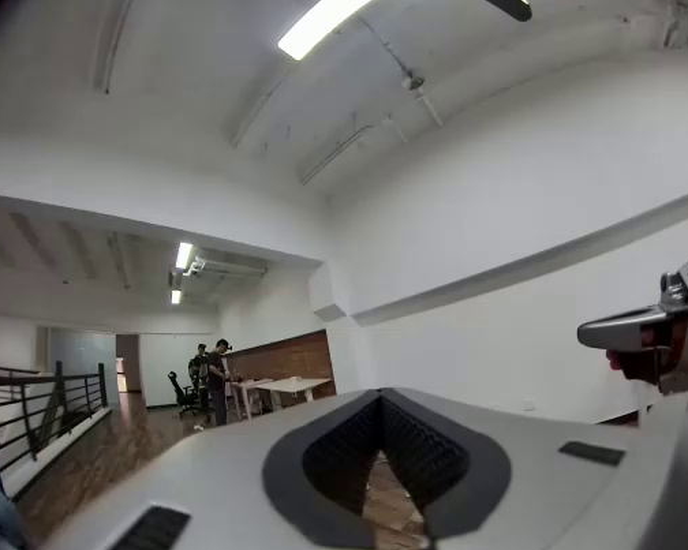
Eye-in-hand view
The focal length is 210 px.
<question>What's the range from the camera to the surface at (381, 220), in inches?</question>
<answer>Estimated at 80.8 inches.</answer>
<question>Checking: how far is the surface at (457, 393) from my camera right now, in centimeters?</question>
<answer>Looks like 142.1 centimeters.</answer>
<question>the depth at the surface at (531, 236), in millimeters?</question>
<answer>Around 1107 millimeters.</answer>
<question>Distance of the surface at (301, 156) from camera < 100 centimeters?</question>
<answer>no</answer>
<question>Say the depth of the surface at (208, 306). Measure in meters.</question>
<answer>About 5.752 meters from the camera.</answer>
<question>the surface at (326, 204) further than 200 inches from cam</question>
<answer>no</answer>
